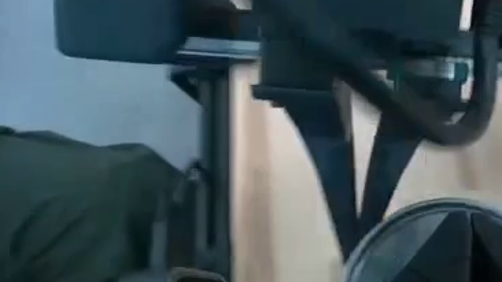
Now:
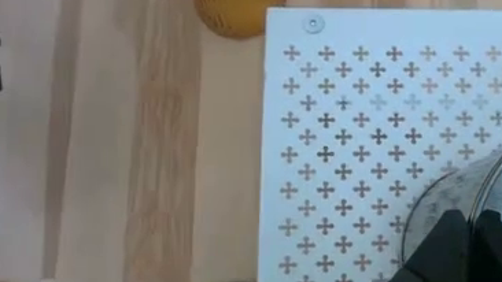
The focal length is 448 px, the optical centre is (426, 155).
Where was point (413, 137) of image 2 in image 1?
out of view
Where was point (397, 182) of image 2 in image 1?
out of view
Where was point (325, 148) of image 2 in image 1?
out of view
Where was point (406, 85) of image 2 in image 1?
out of view
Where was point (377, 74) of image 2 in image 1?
out of view
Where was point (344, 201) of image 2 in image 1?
out of view
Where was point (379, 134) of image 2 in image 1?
out of view
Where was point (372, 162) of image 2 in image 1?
out of view
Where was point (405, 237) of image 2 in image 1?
out of view
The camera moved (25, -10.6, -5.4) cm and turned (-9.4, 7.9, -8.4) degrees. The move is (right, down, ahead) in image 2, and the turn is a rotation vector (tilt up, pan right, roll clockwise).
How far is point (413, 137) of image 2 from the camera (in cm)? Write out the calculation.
Match in image 1: out of view, so can't triangulate
Estimated depth ≈ 20.5 cm
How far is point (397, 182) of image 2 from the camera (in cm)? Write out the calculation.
Match in image 1: out of view, so can't triangulate
Estimated depth ≈ 20.0 cm
